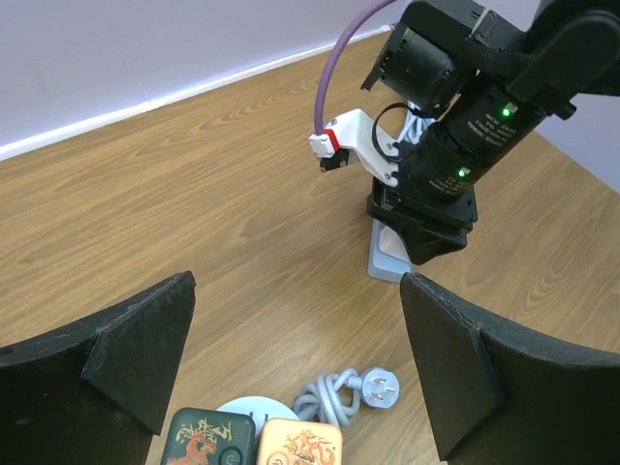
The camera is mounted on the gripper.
(1) Is the spot at pixel 459,226 farther from the camera than the spot at pixel 412,127, or is it the other way around?
(A) the spot at pixel 459,226 (B) the spot at pixel 412,127
Solution: B
(2) For this image, determine the depth of the spot at pixel 532,231.
(A) 30.6 centimeters (B) 53.0 centimeters
Solution: B
(3) Out of the spot at pixel 87,387 and the spot at pixel 19,327, which one is the farther away?
(A) the spot at pixel 19,327 (B) the spot at pixel 87,387
Solution: A
(4) Can you tell how far the spot at pixel 12,136 is from the camera?
(A) 21.0 centimeters (B) 44.0 centimeters
Solution: B
(5) Give me the depth of the spot at pixel 360,331.
(A) 40.0 centimeters (B) 22.9 centimeters
Solution: A
